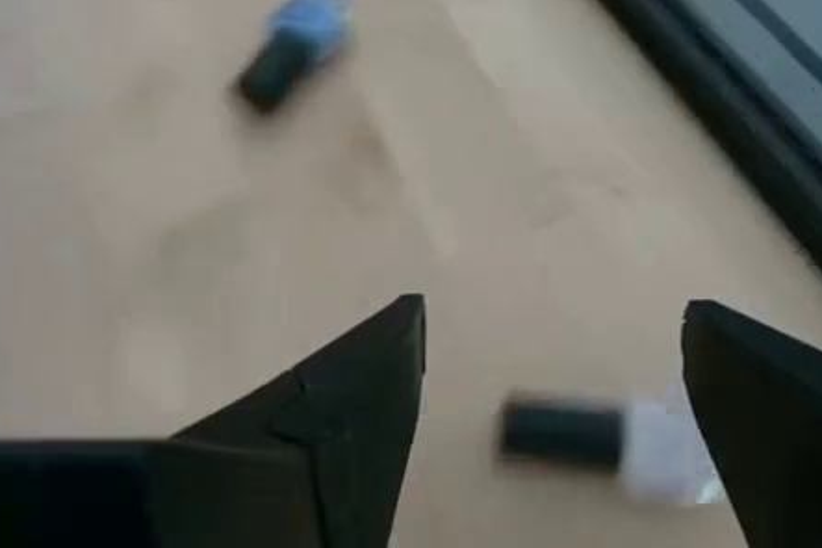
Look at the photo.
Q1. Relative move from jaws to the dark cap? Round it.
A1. right 2 cm; down 5 cm; forward 3 cm

